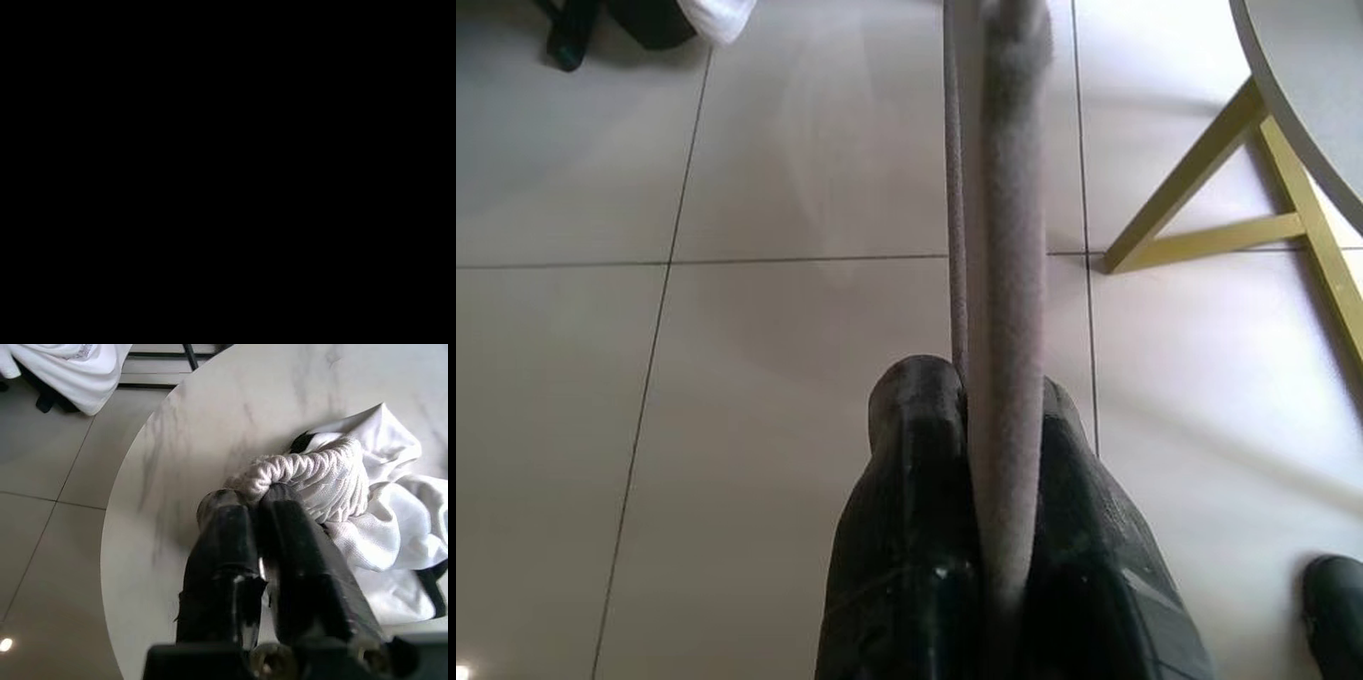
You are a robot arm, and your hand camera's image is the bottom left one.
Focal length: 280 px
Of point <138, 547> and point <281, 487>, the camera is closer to point <281, 487>.
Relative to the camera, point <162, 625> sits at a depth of 0.24 metres.
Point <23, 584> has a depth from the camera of 0.88 metres.
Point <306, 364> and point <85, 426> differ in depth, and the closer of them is point <306, 364>.
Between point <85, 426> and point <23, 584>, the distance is 0.61 metres.
